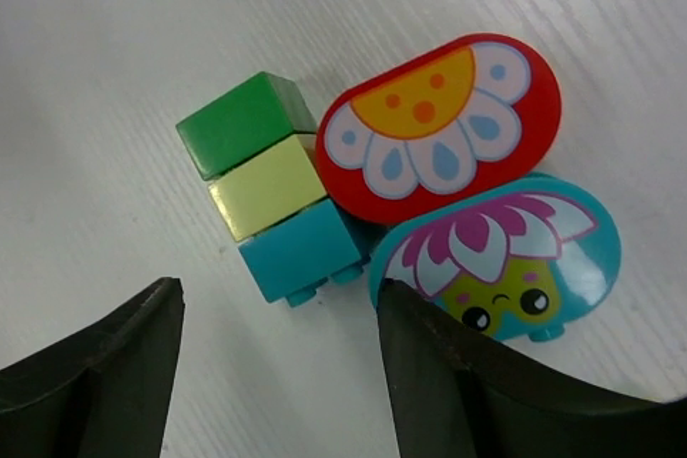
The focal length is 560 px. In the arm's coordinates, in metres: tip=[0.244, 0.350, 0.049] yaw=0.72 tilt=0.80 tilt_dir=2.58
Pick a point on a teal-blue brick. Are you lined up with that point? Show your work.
Teal-blue brick: at (315, 246)
Spot straight below the gripper: (290, 281)
Offset right in the image: about 0.007 m
Offset up in the image: about 0.011 m
Image right, in the arm's axes = (cos(yaw), sin(yaw)) = (cos(0.72), sin(0.72)) = (0.752, 0.659)
Image up, in the arm's axes = (-sin(yaw), cos(yaw)) = (-0.659, 0.752)
Move = offset right * image right + offset up * image up = 0.007 * (0.752, 0.659) + 0.011 * (-0.659, 0.752) = (-0.002, 0.013) m
Goal = tip + move = (0.244, 0.350) + (-0.002, 0.013) = (0.242, 0.363) m
Distance to move = sqrt((-0.002)^2 + 0.013^2) = 0.013 m
Lined up (within 0.02 m)? 0.013 < 0.02, so yes
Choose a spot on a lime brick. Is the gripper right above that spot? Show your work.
Lime brick: at (274, 184)
Spot straight below the gripper: (290, 281)
Offset right in the image: about -0.005 m
Offset up in the image: about 0.028 m
Image right, in the arm's axes = (cos(yaw), sin(yaw)) = (cos(0.72), sin(0.72)) = (0.752, 0.659)
Image up, in the arm's axes = (-sin(yaw), cos(yaw)) = (-0.659, 0.752)
Move = offset right * image right + offset up * image up = -0.005 * (0.752, 0.659) + 0.028 * (-0.659, 0.752) = (-0.022, 0.018) m
Goal = tip + move = (0.244, 0.350) + (-0.022, 0.018) = (0.222, 0.368) m
Distance to move = sqrt((-0.022)^2 + 0.018^2) = 0.028 m
Lined up (within 0.02 m)? 0.028 >= 0.02, so no
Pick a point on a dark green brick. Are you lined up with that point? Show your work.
Dark green brick: at (264, 110)
Spot straight below the gripper: (290, 281)
Offset right in the image: about -0.007 m
Offset up in the image: about 0.048 m
Image right, in the arm's axes = (cos(yaw), sin(yaw)) = (cos(0.72), sin(0.72)) = (0.752, 0.659)
Image up, in the arm's axes = (-sin(yaw), cos(yaw)) = (-0.659, 0.752)
Move = offset right * image right + offset up * image up = -0.007 * (0.752, 0.659) + 0.048 * (-0.659, 0.752) = (-0.037, 0.031) m
Goal = tip + move = (0.244, 0.350) + (-0.037, 0.031) = (0.207, 0.381) m
Distance to move = sqrt((-0.037)^2 + 0.031^2) = 0.048 m
Lined up (within 0.02 m)? 0.048 >= 0.02, so no
